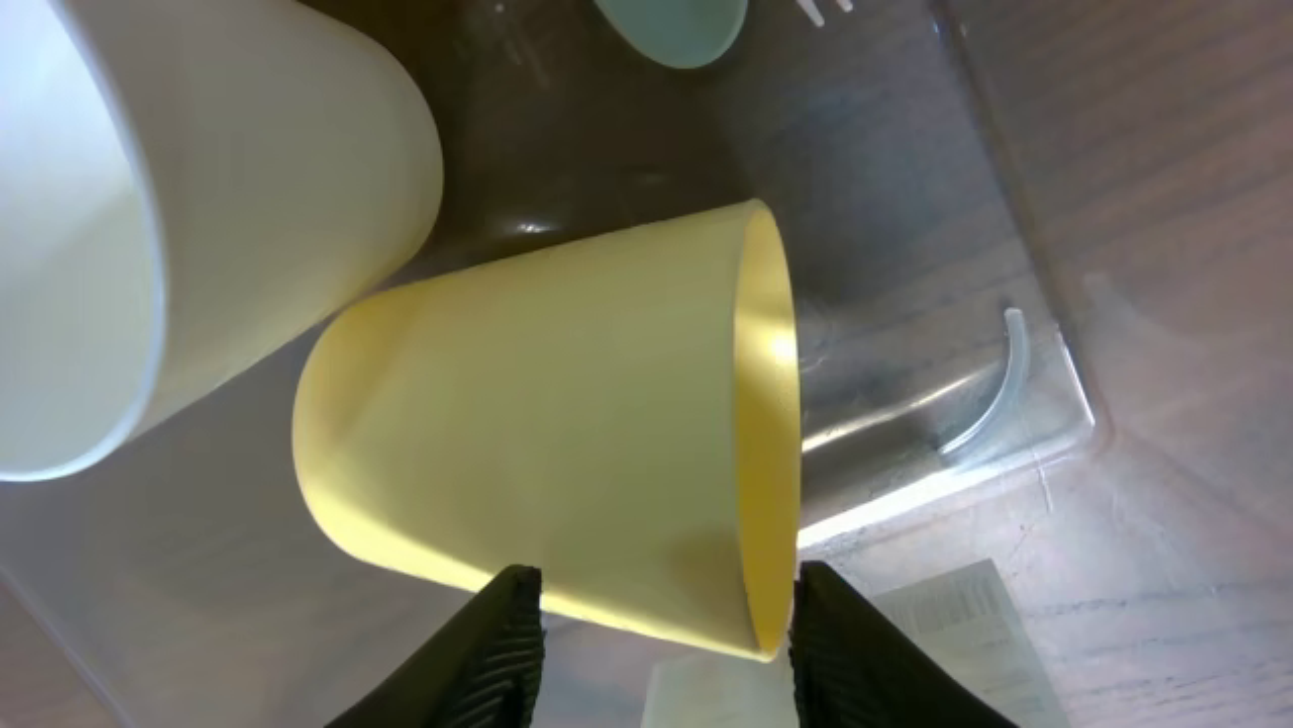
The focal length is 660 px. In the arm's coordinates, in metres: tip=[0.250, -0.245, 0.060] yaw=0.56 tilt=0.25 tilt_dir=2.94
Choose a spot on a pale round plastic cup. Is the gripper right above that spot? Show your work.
Pale round plastic cup: at (223, 144)
Where the gripper would land: (645, 597)
Offset right in the picture ≈ -0.046 m
Offset up in the picture ≈ 0.062 m
Picture right, in the arm's axes = (cos(yaw), sin(yaw)) = (cos(0.56), sin(0.56)) = (0.847, 0.531)
Picture up, in the arm's axes = (-sin(yaw), cos(yaw)) = (-0.531, 0.847)
Move = offset right · picture right + offset up · picture up = -0.046 · (0.847, 0.531) + 0.062 · (-0.531, 0.847) = (-0.072, 0.028) m
Goal = tip + move = (0.250, -0.245) + (-0.072, 0.028) = (0.178, -0.217) m
Length of the move = √((-0.072)² + 0.028²) = 0.077 m
Lined up (within 0.02 m)? 0.077 ≥ 0.02, so no
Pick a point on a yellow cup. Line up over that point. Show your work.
Yellow cup: at (546, 421)
Where the gripper would land: (645, 597)
Offset right in the picture ≈ -0.014 m
Offset up in the picture ≈ 0.027 m
Picture right, in the arm's axes = (cos(yaw), sin(yaw)) = (cos(0.56), sin(0.56)) = (0.847, 0.531)
Picture up, in the arm's axes = (-sin(yaw), cos(yaw)) = (-0.531, 0.847)
Move = offset right · picture right + offset up · picture up = -0.014 · (0.847, 0.531) + 0.027 · (-0.531, 0.847) = (-0.026, 0.015) m
Goal = tip + move = (0.250, -0.245) + (-0.026, 0.015) = (0.224, -0.230) m
Length of the move = √((-0.026)² + 0.015²) = 0.030 m
Lined up already (within 0.02 m)? 0.030 ≥ 0.02, so no
